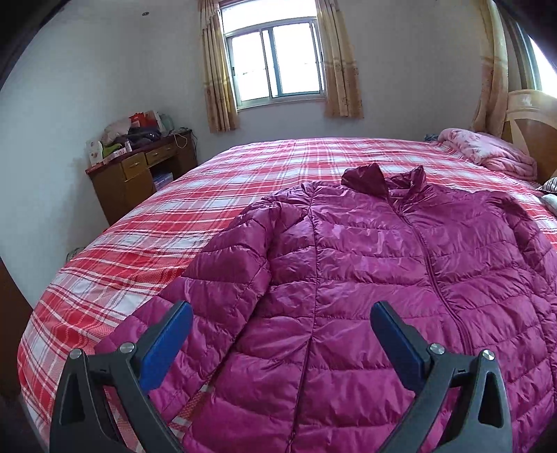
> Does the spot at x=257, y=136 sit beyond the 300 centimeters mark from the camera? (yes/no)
No.
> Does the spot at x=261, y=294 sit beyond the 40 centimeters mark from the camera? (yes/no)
No.
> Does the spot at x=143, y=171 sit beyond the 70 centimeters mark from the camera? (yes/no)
Yes.
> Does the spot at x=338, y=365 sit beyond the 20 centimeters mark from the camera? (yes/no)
No.
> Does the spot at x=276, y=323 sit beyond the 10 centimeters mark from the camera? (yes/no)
Yes.
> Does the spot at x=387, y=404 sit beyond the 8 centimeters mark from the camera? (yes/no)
Yes.
